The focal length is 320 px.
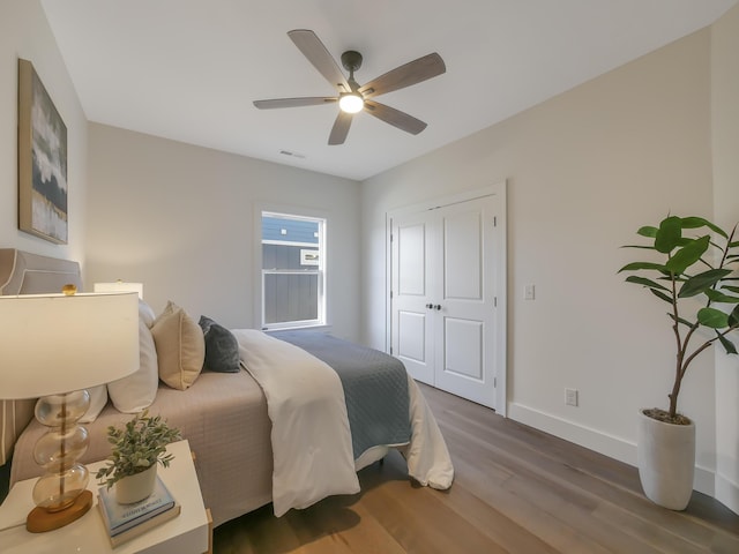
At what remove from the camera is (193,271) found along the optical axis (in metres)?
3.34

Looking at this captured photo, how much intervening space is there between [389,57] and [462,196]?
5.04 feet

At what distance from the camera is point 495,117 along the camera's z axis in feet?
9.07

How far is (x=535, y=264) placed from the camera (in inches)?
103

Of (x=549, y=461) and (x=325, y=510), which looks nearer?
(x=325, y=510)

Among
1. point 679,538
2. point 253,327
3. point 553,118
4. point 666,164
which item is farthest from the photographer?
point 253,327

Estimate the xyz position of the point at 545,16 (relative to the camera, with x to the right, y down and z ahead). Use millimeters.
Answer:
(939, -1389, 1706)

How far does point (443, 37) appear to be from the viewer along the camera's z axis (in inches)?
73.2

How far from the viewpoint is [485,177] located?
2984 mm

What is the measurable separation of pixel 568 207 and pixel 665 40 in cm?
105

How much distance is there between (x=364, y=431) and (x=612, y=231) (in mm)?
2096

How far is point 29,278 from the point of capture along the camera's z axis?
49.8 inches

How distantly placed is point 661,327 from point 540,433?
115 cm

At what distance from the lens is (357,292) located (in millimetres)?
4551

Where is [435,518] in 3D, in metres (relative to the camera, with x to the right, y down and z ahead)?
(0.34, 1.22, 1.62)

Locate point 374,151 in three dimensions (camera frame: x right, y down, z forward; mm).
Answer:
(57, -1382, 3529)

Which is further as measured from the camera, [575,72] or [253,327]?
[253,327]

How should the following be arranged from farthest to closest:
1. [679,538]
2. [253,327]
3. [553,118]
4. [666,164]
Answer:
[253,327] > [553,118] > [666,164] > [679,538]

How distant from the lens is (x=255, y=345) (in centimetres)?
219

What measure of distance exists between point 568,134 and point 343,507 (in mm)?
2902

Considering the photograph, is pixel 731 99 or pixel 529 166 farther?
pixel 529 166

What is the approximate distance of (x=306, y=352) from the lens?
6.73 feet

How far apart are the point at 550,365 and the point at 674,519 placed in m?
1.05
